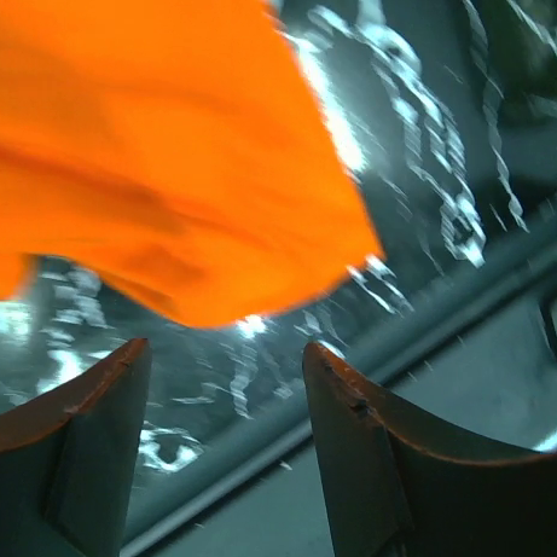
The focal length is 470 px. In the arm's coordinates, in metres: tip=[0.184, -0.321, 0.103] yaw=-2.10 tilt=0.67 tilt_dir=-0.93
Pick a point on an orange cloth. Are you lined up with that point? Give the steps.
Orange cloth: at (143, 139)
Spot straight below the gripper: (175, 291)
Gap right in the image ≈ -0.013 m
Gap up in the image ≈ 0.070 m
Image right, in the arm's axes = (cos(yaw), sin(yaw)) = (cos(-2.10), sin(-2.10)) = (-0.505, -0.863)
Image up, in the arm's axes = (-sin(yaw), cos(yaw)) = (0.863, -0.505)
Move = gap right × image right + gap up × image up = -0.013 × (-0.505, -0.863) + 0.070 × (0.863, -0.505) = (0.067, -0.024) m
Target = tip + move = (0.184, -0.321) + (0.067, -0.024) = (0.251, -0.345) m
Length of the move = √(0.067² + (-0.024)²) = 0.071 m
Lined up (within 0.02 m)? 0.071 ≥ 0.02, so no
